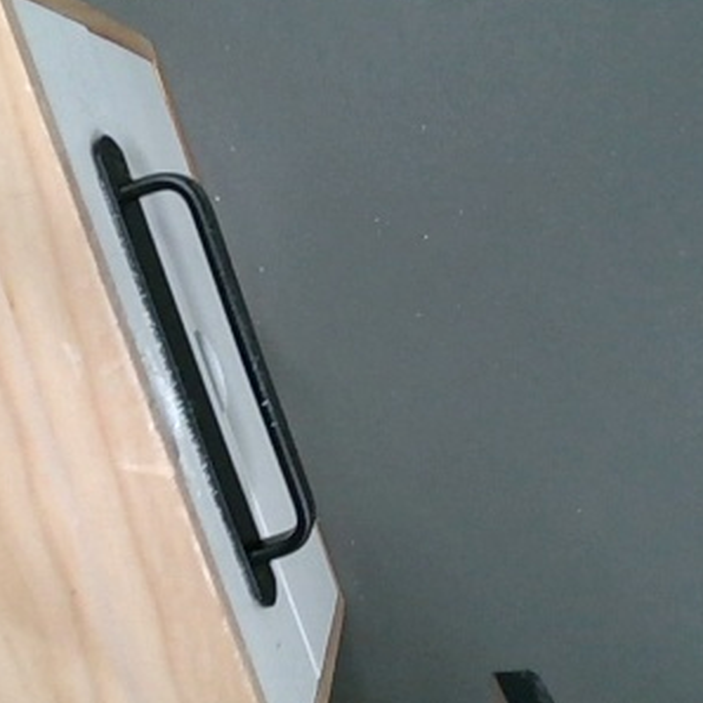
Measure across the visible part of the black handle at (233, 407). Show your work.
Real span ≈ 16.4 cm
Edge pixels: (150, 175), (287, 554)
Span in the image = √((287 - 150)² + (554 - 175)²) = 403 px
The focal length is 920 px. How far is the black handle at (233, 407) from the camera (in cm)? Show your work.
Depth = focal length × real span / span in the image = 920 × 16.4 / 403 = 37.4 cm
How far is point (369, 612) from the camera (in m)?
0.560
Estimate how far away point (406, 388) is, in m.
0.528
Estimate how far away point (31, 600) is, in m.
0.351
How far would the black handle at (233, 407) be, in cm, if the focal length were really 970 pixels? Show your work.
Depth = focal length × real span / span in the image = 970 × 16.4 / 403 = 39.5 cm
